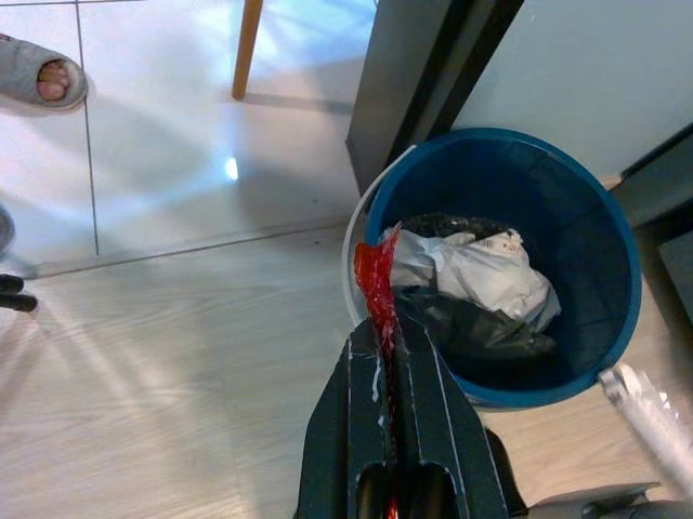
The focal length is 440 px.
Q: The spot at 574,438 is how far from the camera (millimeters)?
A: Approximately 648 mm
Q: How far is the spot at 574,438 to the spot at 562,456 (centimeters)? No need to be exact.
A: Approximately 3 cm
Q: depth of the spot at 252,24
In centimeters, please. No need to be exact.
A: Approximately 67 cm
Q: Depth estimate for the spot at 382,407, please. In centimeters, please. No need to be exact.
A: Approximately 7 cm
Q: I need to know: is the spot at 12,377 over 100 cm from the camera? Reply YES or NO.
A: NO
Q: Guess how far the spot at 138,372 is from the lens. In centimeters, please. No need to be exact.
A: Approximately 60 cm
